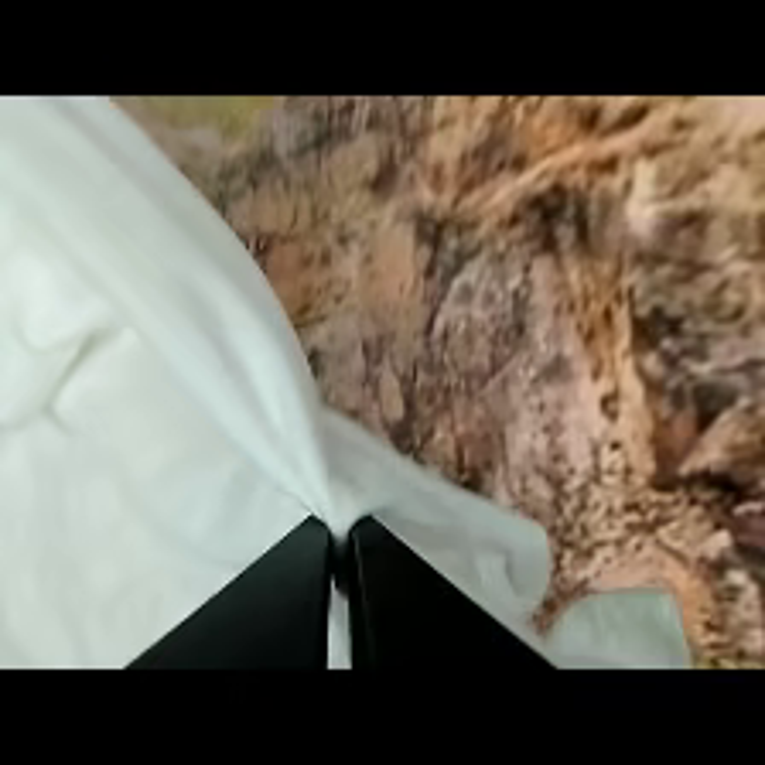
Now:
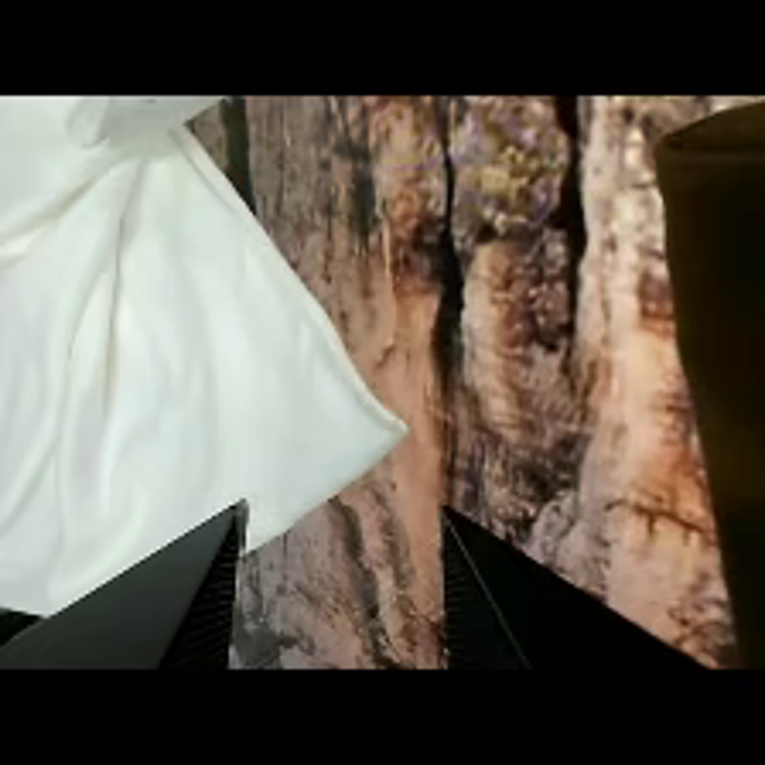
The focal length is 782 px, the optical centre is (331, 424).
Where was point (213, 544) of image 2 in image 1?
on the gripper
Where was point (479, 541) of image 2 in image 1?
on the gripper
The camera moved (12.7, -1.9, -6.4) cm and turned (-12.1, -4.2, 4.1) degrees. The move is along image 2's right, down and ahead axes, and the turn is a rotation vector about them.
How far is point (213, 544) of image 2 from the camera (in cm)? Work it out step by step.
Match in image 1: it moves with the camera, so can't triangulate
Depth by eye ≈ 16.9 cm
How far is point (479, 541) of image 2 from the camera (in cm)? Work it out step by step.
Match in image 1: it moves with the camera, so can't triangulate
Depth by eye ≈ 17.4 cm
